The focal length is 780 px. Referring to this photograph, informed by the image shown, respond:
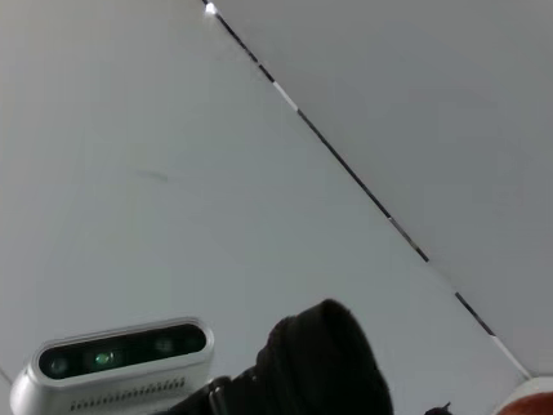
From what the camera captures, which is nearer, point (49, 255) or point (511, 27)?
point (511, 27)

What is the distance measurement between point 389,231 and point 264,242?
0.136 metres

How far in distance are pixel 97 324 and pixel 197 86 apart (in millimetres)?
264

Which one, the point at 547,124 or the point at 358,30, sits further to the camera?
the point at 358,30

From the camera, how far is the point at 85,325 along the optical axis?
0.752 m

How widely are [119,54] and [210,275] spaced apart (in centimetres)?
24.4

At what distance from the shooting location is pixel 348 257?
2.688ft

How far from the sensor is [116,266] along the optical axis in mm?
768

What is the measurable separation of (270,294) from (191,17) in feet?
0.988

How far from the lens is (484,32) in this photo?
546mm

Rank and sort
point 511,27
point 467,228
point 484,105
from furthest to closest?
point 467,228, point 484,105, point 511,27

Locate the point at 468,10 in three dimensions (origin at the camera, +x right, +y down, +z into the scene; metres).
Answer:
(0.130, -0.133, 0.543)

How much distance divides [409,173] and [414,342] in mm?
189

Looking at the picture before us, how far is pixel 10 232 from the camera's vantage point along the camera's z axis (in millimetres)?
754

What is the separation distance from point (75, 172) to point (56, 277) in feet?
0.351

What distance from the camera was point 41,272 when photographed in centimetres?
75.3

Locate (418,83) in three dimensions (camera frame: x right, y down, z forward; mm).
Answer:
(115, -100, 643)

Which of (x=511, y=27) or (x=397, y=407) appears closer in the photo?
(x=511, y=27)

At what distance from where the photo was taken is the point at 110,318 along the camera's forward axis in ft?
2.484

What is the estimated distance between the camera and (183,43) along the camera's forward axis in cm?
82.2

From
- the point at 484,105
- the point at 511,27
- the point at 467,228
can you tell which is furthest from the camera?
the point at 467,228

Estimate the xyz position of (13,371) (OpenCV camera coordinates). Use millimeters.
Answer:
(-249, 156, 732)

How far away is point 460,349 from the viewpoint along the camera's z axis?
826 mm
